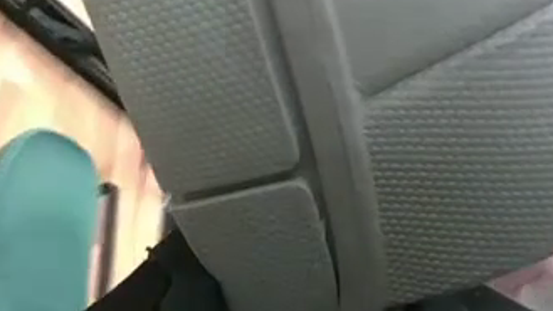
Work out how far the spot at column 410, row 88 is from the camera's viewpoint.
7 cm.
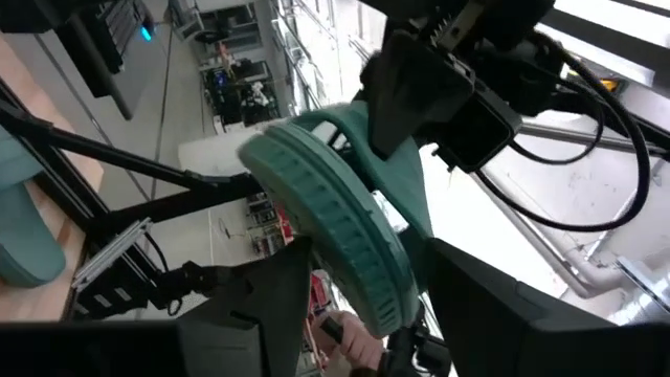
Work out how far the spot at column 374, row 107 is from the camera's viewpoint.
18 cm.
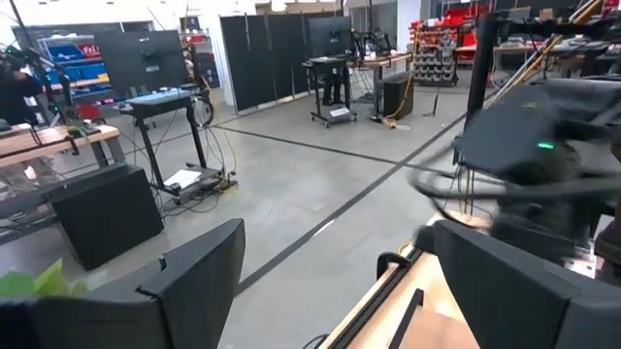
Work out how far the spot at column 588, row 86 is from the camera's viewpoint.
28 cm.
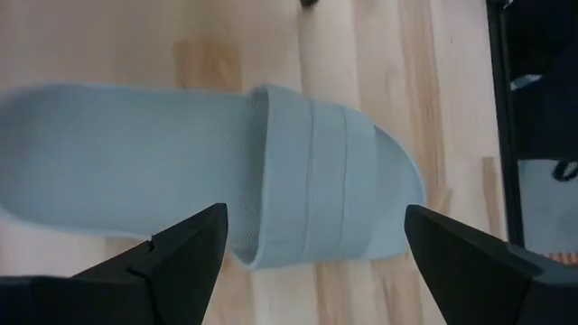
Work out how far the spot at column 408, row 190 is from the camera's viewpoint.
21 cm.
